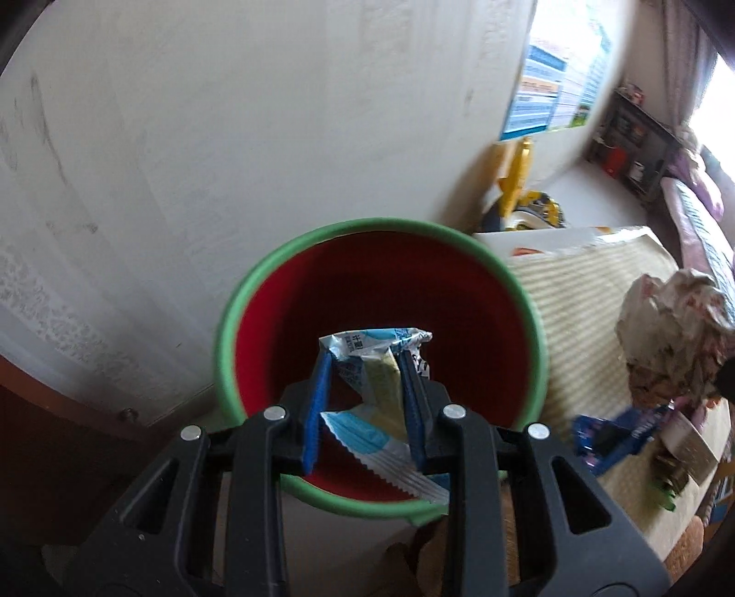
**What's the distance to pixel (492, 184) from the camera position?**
751 mm

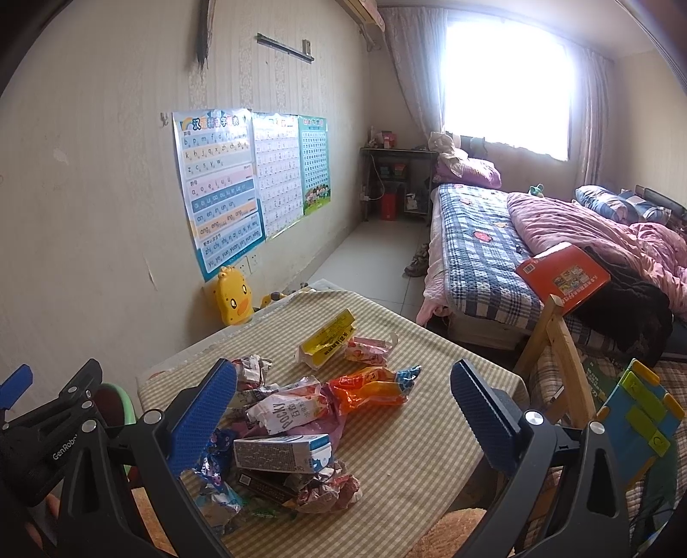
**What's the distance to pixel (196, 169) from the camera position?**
689 mm

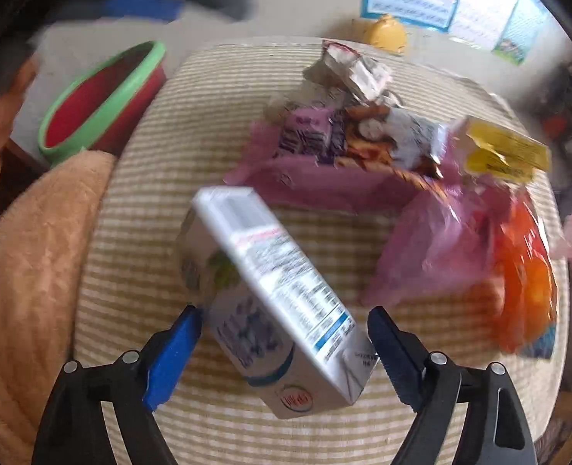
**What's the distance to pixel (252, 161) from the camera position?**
156 mm

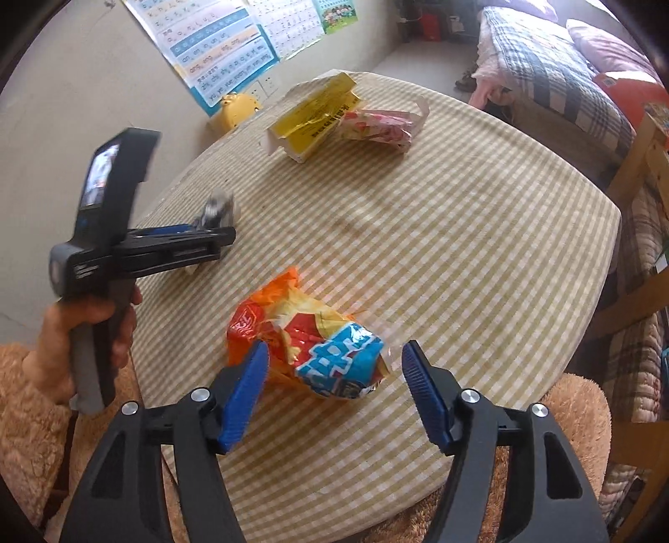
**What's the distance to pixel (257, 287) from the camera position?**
220 mm

